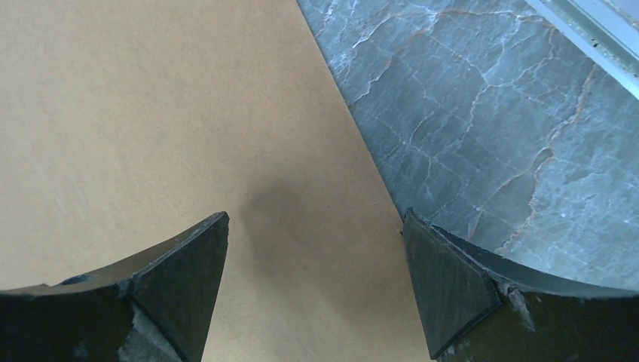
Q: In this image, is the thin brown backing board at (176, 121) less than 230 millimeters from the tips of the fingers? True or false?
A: True
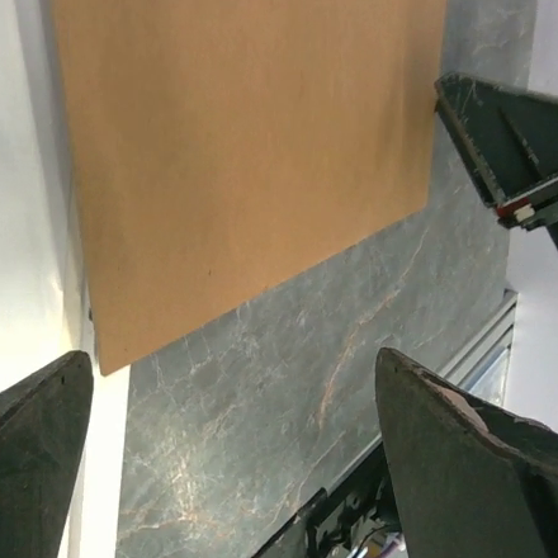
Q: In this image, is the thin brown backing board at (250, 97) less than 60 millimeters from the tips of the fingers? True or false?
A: False
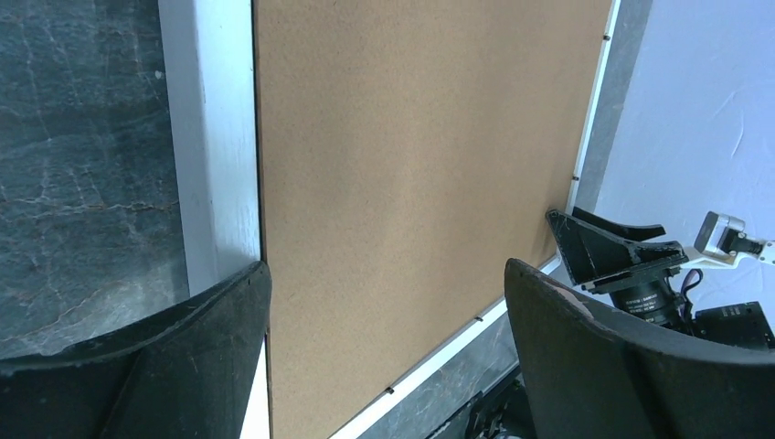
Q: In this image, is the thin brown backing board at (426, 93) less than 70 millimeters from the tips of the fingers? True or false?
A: False
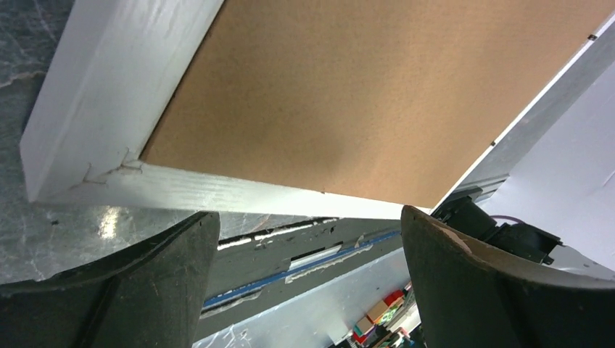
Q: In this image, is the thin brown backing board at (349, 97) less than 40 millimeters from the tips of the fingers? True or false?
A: False
